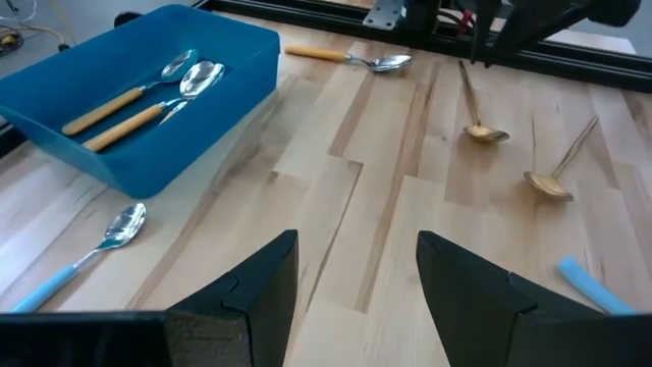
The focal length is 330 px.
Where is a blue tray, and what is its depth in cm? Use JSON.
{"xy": [62, 87], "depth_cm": 36.4}
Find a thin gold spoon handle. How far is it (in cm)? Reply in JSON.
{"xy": [583, 137], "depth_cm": 39.9}
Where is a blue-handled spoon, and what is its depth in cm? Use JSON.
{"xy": [123, 228], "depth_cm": 28.3}
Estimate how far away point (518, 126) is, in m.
0.407
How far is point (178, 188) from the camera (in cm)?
32.5
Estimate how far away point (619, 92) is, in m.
0.466
